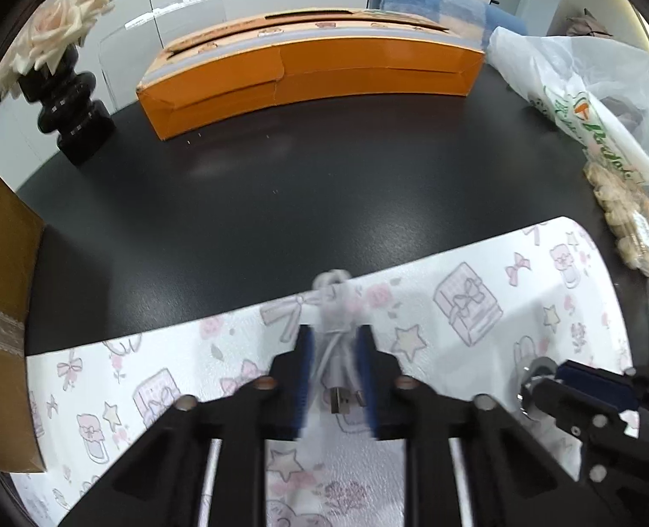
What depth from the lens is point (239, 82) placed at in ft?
0.54

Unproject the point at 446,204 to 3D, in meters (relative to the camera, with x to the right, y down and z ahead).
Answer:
(0.079, -0.039, 0.156)

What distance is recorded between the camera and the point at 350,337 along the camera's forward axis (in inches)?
4.85

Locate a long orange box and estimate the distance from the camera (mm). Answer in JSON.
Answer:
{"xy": [310, 76], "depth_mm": 178}

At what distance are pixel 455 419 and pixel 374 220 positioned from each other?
114mm

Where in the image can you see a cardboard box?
(7, 281)

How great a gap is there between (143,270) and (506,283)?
226 millimetres

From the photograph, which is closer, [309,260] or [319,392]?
[319,392]

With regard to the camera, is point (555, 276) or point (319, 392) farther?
point (555, 276)

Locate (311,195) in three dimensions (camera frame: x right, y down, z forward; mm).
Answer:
(-8, -42, 158)

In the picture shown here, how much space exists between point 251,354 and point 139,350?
72 millimetres

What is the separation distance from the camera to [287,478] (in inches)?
3.72

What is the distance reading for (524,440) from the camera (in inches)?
1.74

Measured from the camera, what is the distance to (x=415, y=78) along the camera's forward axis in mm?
194

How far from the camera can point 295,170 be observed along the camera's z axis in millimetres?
166

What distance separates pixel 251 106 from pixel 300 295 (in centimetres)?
16.9

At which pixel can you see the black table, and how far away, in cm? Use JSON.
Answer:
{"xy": [285, 195], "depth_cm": 15.8}

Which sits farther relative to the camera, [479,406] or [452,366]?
[452,366]

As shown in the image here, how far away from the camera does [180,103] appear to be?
16.2 cm

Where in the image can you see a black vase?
[71,118]

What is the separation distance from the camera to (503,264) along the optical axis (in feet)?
0.45

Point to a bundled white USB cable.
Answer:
(334, 306)
